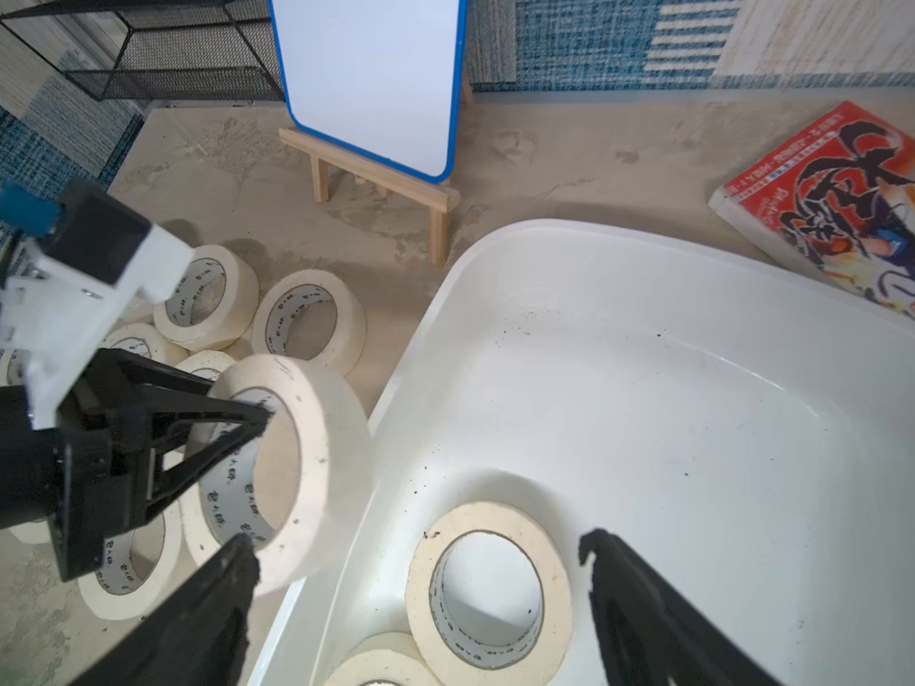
Q1. In 3D, how far are the fingertips from the art tape roll at x=524, y=663, in centimetres? Format: JSON
A1. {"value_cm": 23.7}

